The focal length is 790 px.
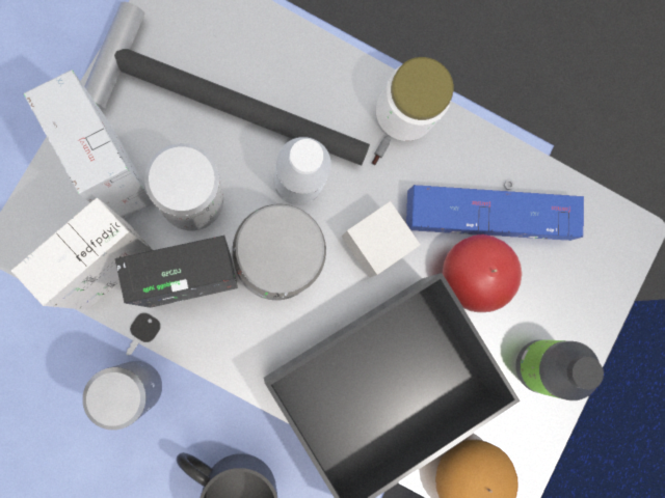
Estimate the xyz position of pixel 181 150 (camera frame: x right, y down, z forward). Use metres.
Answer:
(-0.135, -0.088, 0.706)

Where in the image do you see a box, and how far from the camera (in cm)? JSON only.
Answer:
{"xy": [495, 213], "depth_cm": 82.0}

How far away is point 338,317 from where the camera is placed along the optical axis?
828 millimetres

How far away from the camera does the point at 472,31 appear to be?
1816 millimetres

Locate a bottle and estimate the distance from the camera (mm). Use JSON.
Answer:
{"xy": [301, 170], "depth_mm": 709}

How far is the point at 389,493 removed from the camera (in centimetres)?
169.6

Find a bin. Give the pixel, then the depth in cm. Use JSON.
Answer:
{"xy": [392, 390], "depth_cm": 82.4}

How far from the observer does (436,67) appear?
76.6cm

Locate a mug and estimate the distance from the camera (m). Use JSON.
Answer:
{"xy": [233, 480], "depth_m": 0.798}

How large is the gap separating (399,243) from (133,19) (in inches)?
14.10

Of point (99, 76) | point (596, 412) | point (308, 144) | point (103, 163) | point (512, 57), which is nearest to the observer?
point (103, 163)

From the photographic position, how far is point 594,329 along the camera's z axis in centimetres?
85.5

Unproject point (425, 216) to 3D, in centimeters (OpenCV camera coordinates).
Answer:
(9.6, -3.4, 81.2)

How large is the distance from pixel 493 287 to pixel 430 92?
20.0cm

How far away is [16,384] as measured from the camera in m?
0.79

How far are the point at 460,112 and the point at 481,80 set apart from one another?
993 mm

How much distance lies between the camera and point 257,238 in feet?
2.35

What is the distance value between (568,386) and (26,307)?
1.773 feet

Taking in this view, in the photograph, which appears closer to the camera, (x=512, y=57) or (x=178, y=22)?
(x=178, y=22)

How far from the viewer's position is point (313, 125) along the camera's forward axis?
2.695ft
